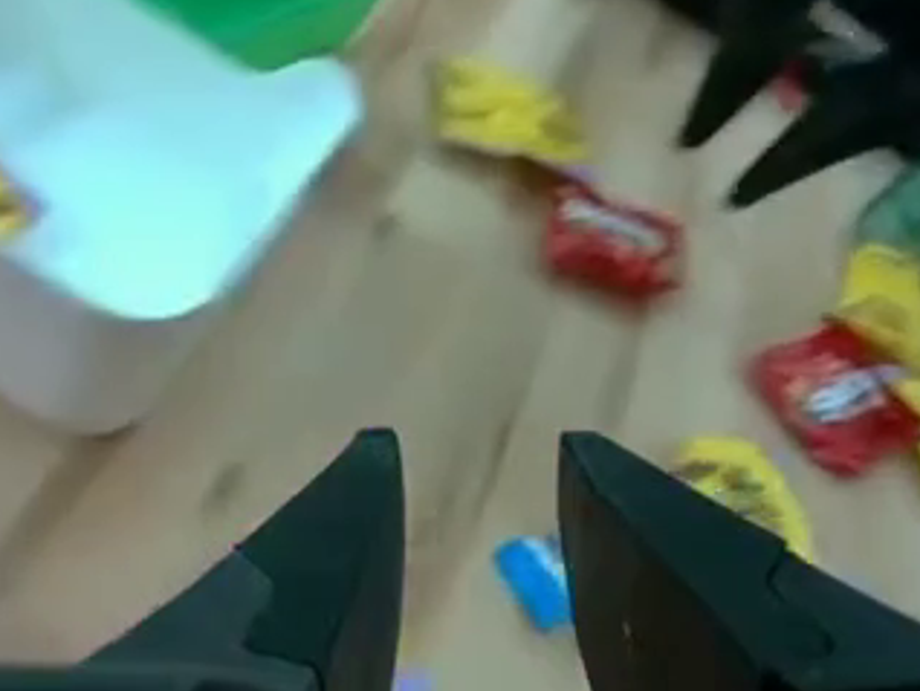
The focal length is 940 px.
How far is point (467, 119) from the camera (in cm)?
45.6
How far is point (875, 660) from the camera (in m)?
0.058
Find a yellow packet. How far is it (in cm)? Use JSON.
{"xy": [721, 466], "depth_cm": 38.7}
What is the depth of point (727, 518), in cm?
8.1
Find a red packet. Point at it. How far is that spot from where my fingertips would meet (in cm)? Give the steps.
Where the fingertips would meet: at (485, 471), depth ≈ 11.0 cm
Red packet: at (817, 374), depth ≈ 44.7 cm
Forward = object depth - fingertip depth = 44.7 - 11.0 = 33.7 cm
Right of the fingertips ≈ 19.0 cm
Down from the fingertips ≈ 1.3 cm
Total distance = √(forward² + right² + down²) = √(33.7² + 19.0² + 1.3²) = 38.7 cm
